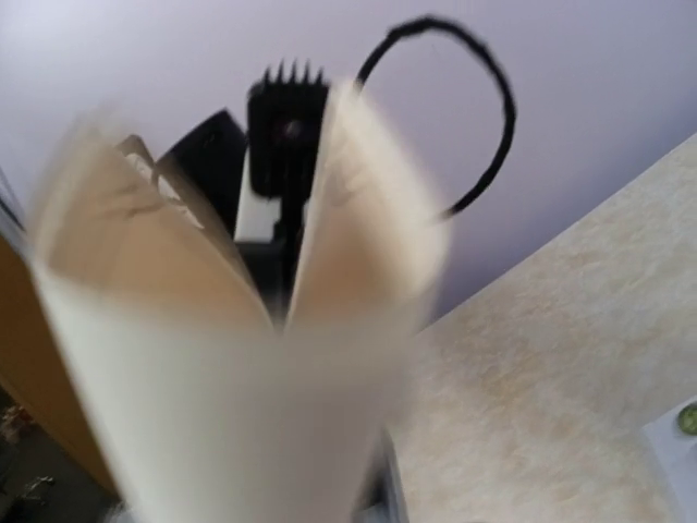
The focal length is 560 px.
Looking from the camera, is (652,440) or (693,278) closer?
(652,440)

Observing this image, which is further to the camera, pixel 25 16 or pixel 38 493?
pixel 38 493

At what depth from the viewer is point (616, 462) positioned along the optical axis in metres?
0.390

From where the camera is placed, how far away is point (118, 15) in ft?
2.208

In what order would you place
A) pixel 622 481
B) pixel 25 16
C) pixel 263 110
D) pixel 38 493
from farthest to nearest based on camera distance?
1. pixel 38 493
2. pixel 25 16
3. pixel 622 481
4. pixel 263 110

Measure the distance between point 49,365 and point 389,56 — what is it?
1.320m

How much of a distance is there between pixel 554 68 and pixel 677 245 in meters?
0.319

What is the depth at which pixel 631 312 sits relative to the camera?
1.692ft

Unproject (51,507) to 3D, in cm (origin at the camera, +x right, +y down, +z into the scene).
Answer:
(-199.9, 168.1, 336.4)

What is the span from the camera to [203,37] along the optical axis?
690mm

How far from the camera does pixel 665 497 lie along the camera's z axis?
1.105 feet

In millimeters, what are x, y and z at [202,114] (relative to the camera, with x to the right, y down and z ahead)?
(-190, -197, 721)

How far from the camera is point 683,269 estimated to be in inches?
20.03

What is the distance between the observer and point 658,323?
478mm

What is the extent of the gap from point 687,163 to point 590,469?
0.464 meters

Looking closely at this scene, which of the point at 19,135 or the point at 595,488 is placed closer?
the point at 595,488

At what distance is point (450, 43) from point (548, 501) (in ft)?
1.877

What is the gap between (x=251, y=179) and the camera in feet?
0.765

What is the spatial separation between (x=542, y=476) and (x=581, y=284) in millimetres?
261

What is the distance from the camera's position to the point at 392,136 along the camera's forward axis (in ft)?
2.437

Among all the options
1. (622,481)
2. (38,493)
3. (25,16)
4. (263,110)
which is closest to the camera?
(263,110)

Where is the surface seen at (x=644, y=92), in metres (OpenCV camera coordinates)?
(0.444, -0.250, 0.740)

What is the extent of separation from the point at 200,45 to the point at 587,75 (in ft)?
1.762
